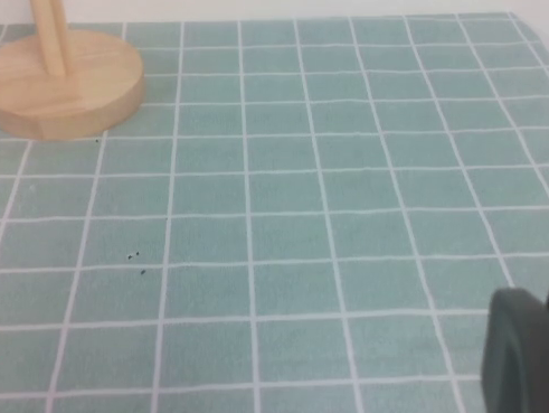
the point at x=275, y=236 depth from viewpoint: 39.2 cm
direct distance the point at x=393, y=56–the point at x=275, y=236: 22.6 cm
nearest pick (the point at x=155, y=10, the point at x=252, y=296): the point at x=252, y=296
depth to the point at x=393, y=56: 54.4 cm
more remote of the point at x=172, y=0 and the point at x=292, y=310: the point at x=172, y=0
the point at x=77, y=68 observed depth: 48.8 cm
